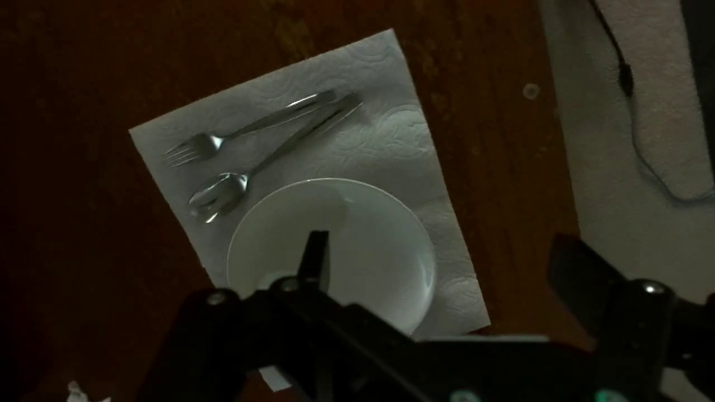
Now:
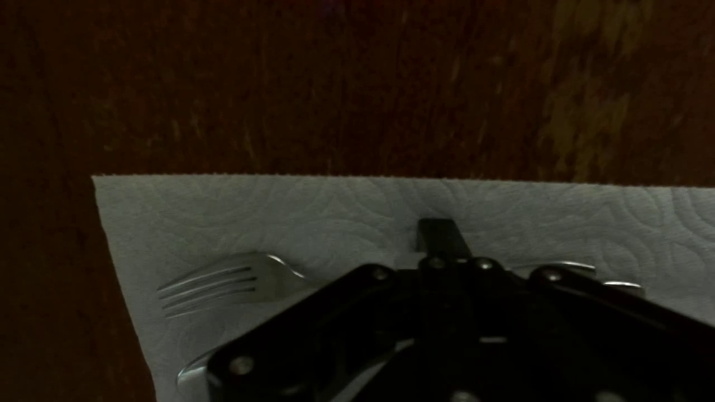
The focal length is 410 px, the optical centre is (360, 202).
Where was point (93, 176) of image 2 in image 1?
[129, 130]
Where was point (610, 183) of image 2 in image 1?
[319, 54]
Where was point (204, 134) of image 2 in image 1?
[163, 95]
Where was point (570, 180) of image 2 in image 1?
[304, 58]
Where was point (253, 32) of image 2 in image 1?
[166, 49]
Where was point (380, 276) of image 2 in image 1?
on the gripper
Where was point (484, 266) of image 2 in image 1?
on the gripper
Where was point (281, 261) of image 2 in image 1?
[211, 136]
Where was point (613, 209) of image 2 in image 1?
[326, 64]
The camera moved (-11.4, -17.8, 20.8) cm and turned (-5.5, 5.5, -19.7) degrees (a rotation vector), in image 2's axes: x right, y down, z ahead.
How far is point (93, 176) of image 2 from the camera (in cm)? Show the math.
In image 1: (129, 130)
Lens distortion: small
Without the rotation = (129, 130) rotated by (5.5, -5.5, 19.7) degrees = (116, -5)
Shift in y = -5 - 176 = -181 px
Pixels from centre = -5 - 202 = -207 px
Depth = (focal length * move down - pixels from centre * move ahead) / shift = (410 * (-17.8) - (-207) * 20.8) / (-181) = (-7298 - (-4305.6)) / (-181) = -2992.4 / (-181) = 16.5 cm
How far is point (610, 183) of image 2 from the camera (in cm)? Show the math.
In image 1: (319, 54)
Lens distortion: small
Without the rotation = (319, 54) rotated by (5.5, -5.5, 19.7) degrees = (339, -5)
Shift in x = 339 - 610 = -271 px
Pixels from centre = 339 - 360 = -21 px
Depth = (focal length * move right - pixels from centre * move ahead) / shift = (410 * (-11.4) - (-21) * 20.8) / (-271) = (-4674 - (-436.8)) / (-271) = -4237.2 / (-271) = 15.6 cm
